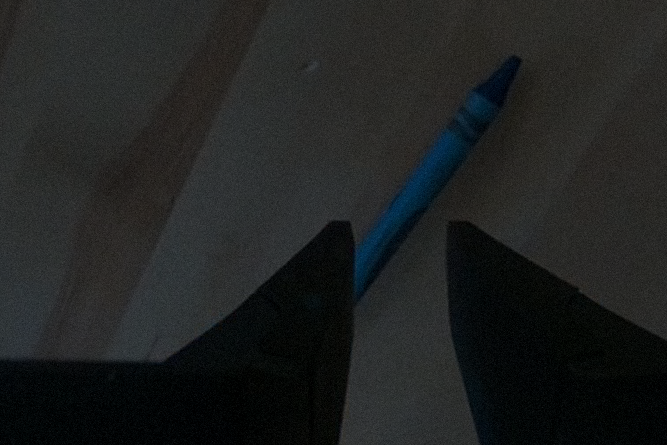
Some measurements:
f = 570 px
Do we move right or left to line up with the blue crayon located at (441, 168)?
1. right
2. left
1

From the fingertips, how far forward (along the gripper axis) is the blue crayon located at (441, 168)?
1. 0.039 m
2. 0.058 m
1

